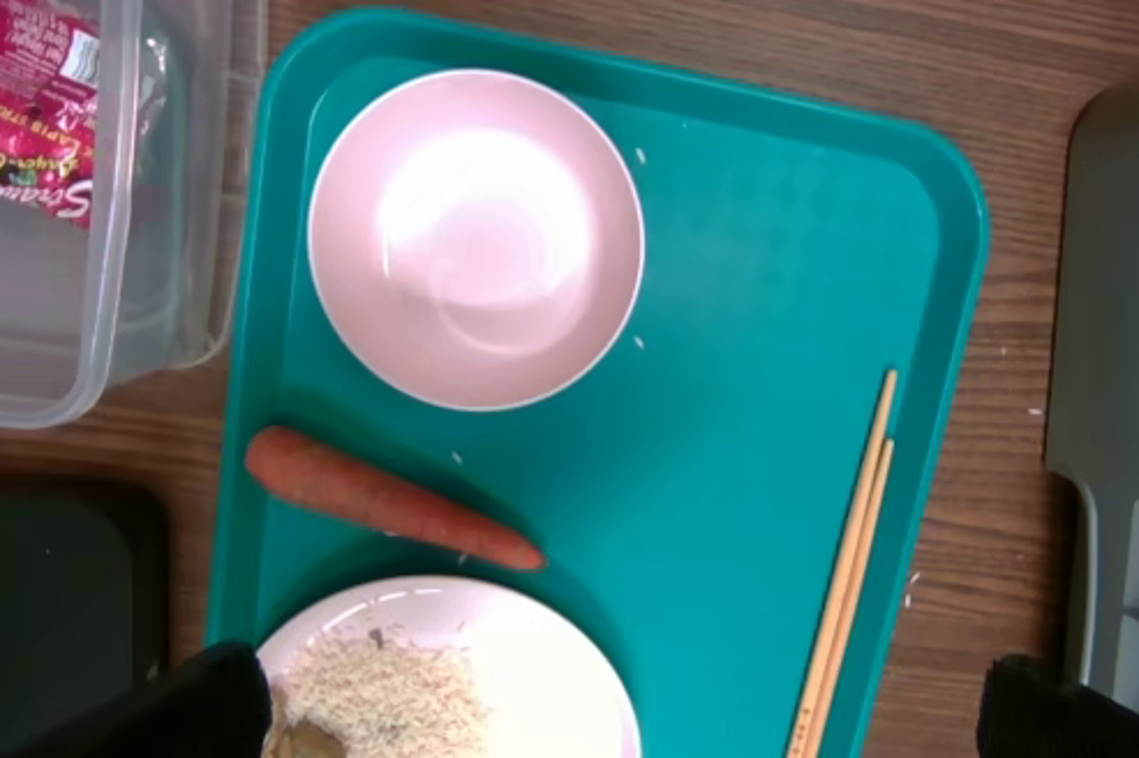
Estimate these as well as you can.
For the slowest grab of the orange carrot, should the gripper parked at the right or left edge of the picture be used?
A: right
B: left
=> A: right
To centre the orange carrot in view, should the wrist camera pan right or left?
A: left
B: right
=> A: left
